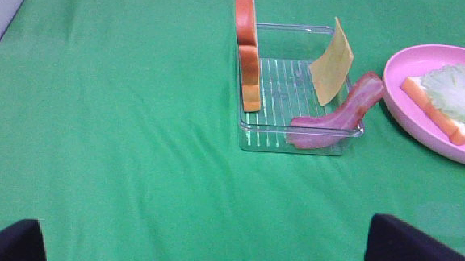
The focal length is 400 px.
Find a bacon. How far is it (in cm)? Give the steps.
Position in the image: (369, 89)
Opposite edges: (293, 143), (384, 86)
Size in the image = √((384 - 293)² + (143 - 86)²) = 107 px
True size ≈ 11.1 cm
Distance = focal length × true size / size in the image = 400 × 11.1 / 107 = 41.5 cm
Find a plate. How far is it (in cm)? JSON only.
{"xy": [417, 60], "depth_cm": 56.3}
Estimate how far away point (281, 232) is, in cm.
39.9
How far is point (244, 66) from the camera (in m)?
0.447
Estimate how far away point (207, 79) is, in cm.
54.1
